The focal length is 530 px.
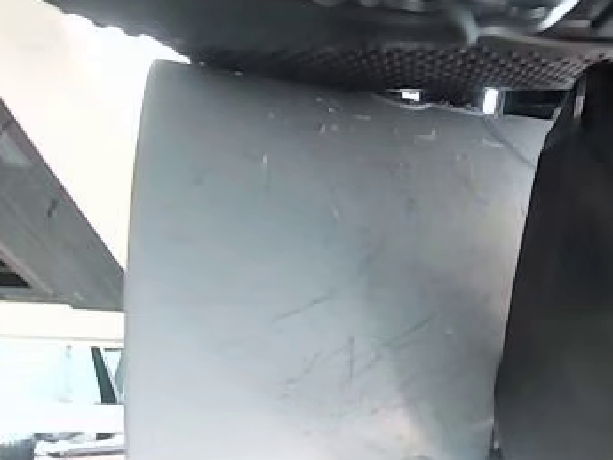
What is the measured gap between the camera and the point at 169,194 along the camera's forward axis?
0.074 meters

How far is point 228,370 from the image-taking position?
0.237 feet

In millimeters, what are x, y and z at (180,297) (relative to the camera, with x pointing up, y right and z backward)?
(-9, -15, -72)

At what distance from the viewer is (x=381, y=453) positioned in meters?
0.081

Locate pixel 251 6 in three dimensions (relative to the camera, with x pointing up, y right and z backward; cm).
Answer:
(2.6, -0.6, -6.3)

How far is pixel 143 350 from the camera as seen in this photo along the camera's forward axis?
2.82 inches

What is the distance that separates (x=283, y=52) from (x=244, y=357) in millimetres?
41

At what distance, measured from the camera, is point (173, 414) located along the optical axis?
0.242 ft

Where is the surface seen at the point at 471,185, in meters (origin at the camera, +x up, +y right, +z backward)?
(0.007, 0.026, -0.079)

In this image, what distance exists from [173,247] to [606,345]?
0.053 m

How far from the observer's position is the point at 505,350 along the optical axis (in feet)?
0.224

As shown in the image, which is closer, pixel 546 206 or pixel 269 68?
pixel 546 206

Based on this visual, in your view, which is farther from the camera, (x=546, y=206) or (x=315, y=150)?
(x=315, y=150)

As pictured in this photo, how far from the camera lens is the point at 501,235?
0.078 metres

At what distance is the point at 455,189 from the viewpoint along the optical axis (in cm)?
7.9

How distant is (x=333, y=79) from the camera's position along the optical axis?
0.264ft

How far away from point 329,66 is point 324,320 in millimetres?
36

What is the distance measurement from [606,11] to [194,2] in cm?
4.6

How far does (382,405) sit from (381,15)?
0.054 meters
